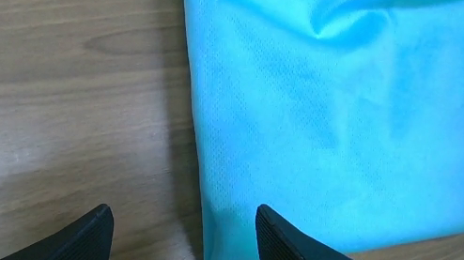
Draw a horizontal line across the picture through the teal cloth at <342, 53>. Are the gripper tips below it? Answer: Yes.
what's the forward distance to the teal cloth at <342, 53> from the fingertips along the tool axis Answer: Roughly 3.8in ahead of the tips.
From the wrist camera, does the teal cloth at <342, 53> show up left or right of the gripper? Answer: Pretty sure it's right.
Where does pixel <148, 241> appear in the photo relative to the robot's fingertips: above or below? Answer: In the photo, pixel <148, 241> is below the robot's fingertips.
